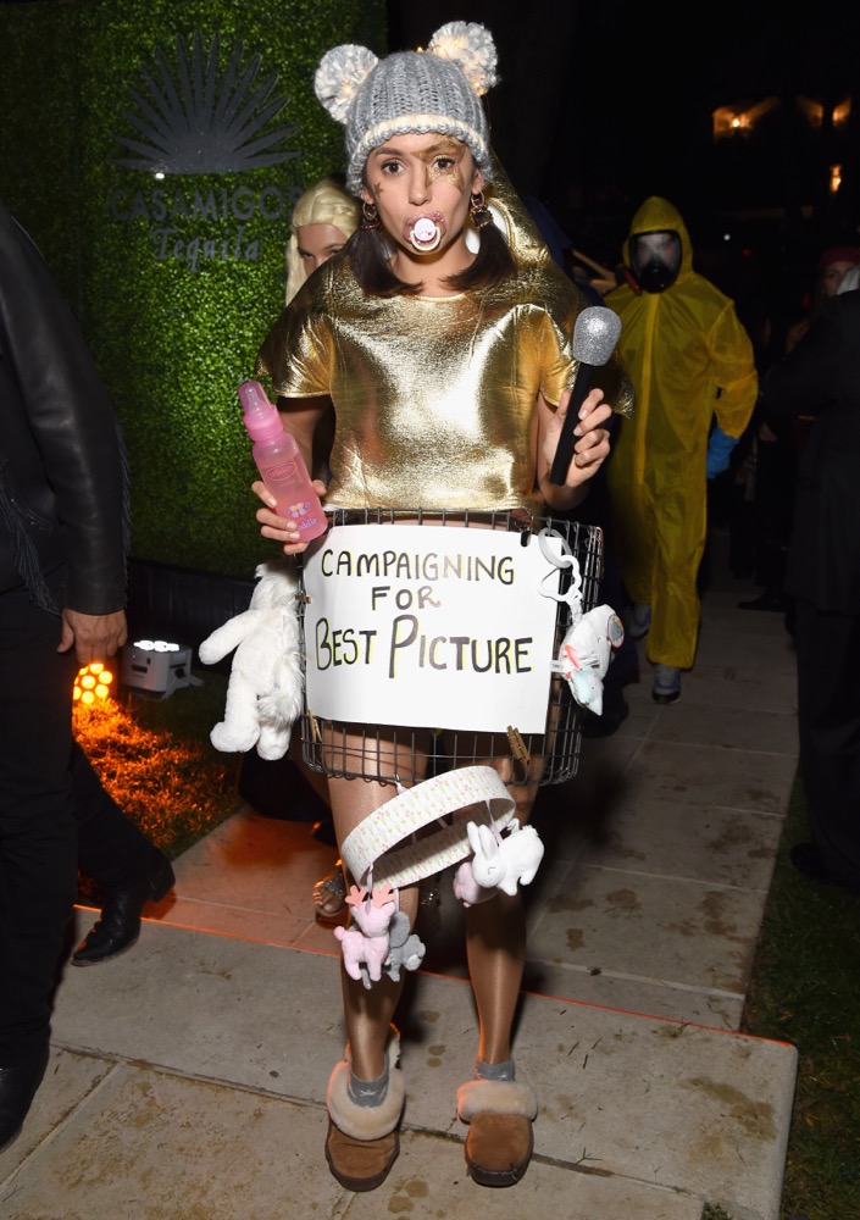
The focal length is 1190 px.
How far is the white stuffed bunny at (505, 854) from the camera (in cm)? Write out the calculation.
Opposite edges: (469, 845), (544, 846)
True size ≈ 13.8 cm
Size in the image = √((544 - 469)² + (846 - 845)²) = 75 px
Depth = focal length · true size / size in the image = 1190 · 13.8 / 75 = 219.0 cm
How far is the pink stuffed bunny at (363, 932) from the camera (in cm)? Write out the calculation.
Opposite edges: (384, 891), (367, 988)
True size ≈ 19.1 cm
Size in the image = √((384 - 367)² + (988 - 891)²) = 98 px
Depth = focal length · true size / size in the image = 1190 · 19.1 / 98 = 231.9 cm
